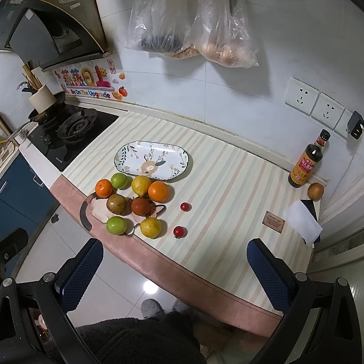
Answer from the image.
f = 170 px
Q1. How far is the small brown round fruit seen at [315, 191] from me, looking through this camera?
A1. 19 inches

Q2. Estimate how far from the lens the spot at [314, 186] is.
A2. 19 inches

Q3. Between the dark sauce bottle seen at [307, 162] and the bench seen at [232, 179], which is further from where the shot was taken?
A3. The bench

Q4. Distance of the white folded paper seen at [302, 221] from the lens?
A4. 18 inches

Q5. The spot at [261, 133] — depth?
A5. 22 inches

